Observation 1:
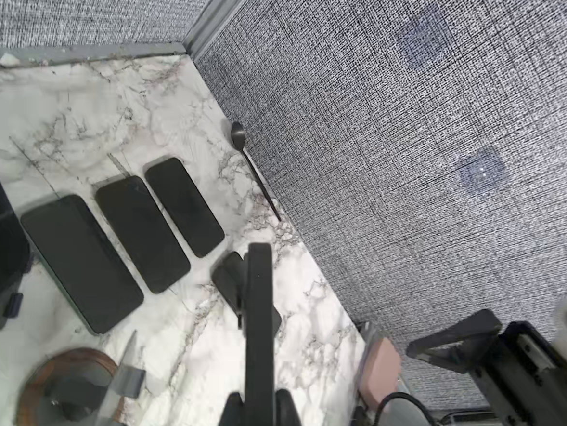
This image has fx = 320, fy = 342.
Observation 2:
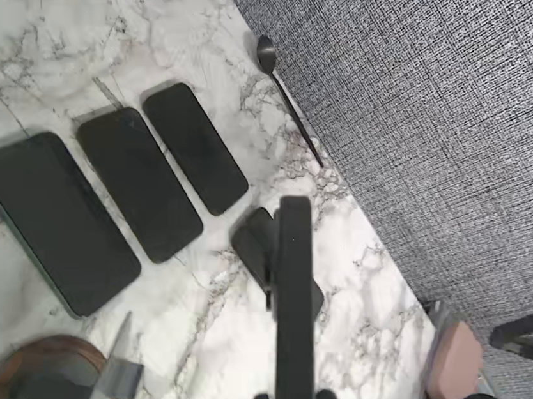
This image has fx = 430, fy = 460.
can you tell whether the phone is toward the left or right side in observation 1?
Left
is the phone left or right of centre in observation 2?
Left
